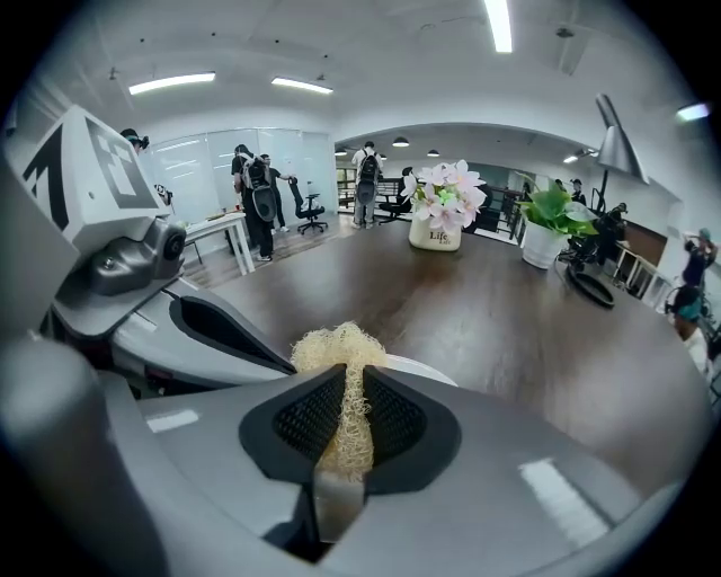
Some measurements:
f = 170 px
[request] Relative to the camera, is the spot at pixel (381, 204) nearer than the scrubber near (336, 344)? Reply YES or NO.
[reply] NO
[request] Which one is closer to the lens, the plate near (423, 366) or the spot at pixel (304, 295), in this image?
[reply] plate near (423, 366)
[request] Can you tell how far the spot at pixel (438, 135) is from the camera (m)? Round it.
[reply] 2.93
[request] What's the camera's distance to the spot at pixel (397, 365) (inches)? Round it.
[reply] 5
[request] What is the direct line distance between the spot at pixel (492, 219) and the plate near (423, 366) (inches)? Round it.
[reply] 164
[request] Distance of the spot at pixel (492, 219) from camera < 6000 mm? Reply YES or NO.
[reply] YES
